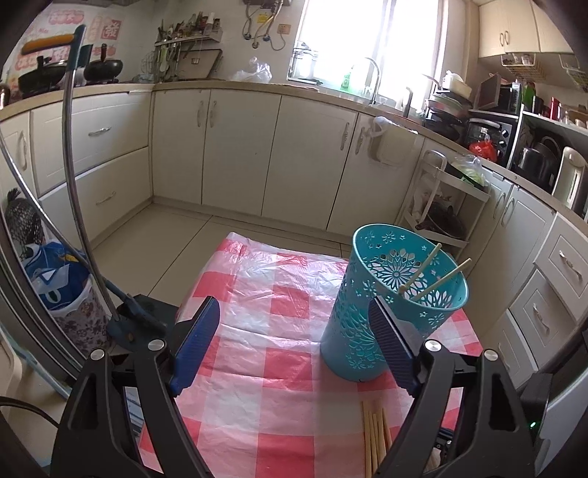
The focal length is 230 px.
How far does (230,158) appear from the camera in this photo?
1.101 m

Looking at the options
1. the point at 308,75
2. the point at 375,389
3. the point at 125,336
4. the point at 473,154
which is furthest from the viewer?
the point at 308,75

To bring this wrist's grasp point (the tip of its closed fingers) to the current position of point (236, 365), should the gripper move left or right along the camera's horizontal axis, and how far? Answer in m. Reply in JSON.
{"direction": "left", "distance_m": 0.063}

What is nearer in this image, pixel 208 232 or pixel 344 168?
pixel 344 168

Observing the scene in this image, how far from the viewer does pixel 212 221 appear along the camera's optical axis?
126.1 centimetres

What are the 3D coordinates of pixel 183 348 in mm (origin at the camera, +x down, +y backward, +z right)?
(41, -71, -41)

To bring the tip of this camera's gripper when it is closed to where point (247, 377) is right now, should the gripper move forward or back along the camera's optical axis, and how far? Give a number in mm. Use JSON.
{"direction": "forward", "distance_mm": 83}

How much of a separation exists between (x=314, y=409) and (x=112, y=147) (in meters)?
1.238

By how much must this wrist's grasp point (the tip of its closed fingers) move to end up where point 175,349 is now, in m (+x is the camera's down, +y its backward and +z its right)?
(0.006, 0.062, -0.043)

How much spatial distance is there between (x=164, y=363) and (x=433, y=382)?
92mm

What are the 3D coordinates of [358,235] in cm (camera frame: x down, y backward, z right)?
(-0.4, -21.5, 6.4)

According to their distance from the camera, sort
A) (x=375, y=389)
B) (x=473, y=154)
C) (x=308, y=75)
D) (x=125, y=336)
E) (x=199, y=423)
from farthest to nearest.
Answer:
1. (x=308, y=75)
2. (x=473, y=154)
3. (x=125, y=336)
4. (x=375, y=389)
5. (x=199, y=423)

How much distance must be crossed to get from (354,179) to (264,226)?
0.572m

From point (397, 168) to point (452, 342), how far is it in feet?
3.109

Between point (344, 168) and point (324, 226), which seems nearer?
point (344, 168)

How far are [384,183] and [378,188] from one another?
4.3 centimetres

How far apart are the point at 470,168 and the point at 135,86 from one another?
1685mm

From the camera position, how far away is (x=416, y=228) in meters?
0.878

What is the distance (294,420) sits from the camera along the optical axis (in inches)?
7.05

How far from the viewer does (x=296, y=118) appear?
0.966m

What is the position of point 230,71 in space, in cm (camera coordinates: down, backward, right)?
(-120.3, -125.3, -44.6)

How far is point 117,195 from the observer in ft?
2.983

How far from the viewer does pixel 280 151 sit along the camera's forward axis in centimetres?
106.1

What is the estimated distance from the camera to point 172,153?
109.7 centimetres

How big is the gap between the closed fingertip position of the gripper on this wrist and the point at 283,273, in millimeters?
244

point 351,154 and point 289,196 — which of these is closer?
point 351,154

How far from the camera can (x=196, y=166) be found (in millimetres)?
1135
